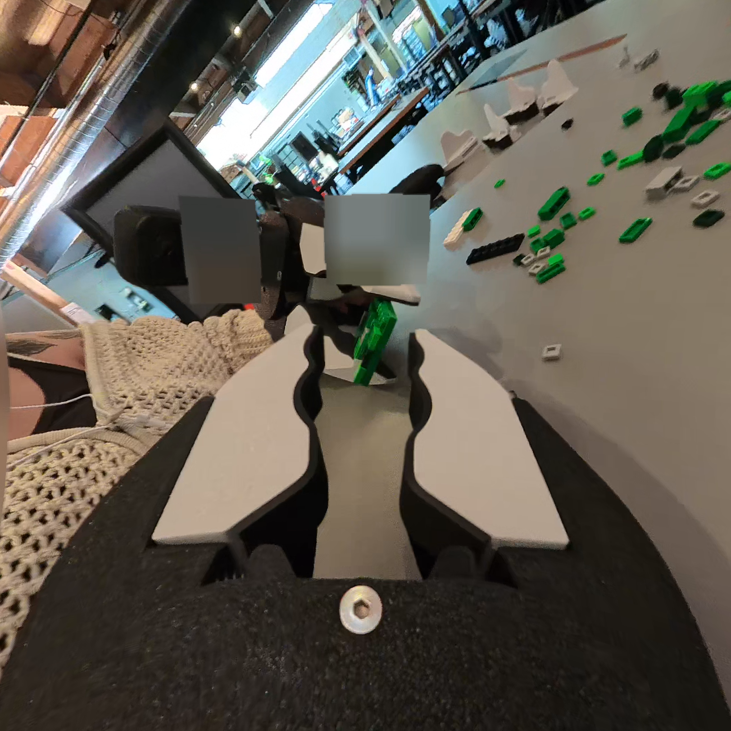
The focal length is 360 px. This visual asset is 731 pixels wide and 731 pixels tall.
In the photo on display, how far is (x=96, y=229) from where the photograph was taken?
63.6cm

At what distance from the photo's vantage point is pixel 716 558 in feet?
0.338

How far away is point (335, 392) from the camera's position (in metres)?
0.328

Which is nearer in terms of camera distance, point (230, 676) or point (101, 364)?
point (230, 676)

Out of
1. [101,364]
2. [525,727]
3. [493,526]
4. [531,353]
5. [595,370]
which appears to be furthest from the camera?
[101,364]

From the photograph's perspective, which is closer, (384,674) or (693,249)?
(384,674)

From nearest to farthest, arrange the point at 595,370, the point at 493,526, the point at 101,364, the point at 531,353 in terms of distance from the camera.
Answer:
the point at 493,526
the point at 595,370
the point at 531,353
the point at 101,364

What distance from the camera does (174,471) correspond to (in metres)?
0.073

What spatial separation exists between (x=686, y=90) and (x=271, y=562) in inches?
15.42

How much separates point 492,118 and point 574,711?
659 mm

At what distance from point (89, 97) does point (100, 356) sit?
5.328m

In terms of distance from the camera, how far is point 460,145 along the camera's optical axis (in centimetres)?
62.8

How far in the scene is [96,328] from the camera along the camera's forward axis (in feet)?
1.166

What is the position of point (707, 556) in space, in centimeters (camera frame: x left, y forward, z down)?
(-9.7, 10.5, 5.4)

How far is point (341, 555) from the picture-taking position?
0.197 m

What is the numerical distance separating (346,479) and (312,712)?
19.9 centimetres

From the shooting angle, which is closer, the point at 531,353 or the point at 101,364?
the point at 531,353

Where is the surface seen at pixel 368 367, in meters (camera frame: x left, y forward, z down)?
(-0.001, 0.155, 0.001)

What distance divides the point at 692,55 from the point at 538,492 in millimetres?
417

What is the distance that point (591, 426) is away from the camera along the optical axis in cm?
15.1

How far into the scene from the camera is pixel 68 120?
12.831 feet

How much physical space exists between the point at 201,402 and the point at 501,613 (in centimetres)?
7.7

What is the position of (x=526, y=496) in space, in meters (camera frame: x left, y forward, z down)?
(-0.031, 0.070, 0.025)
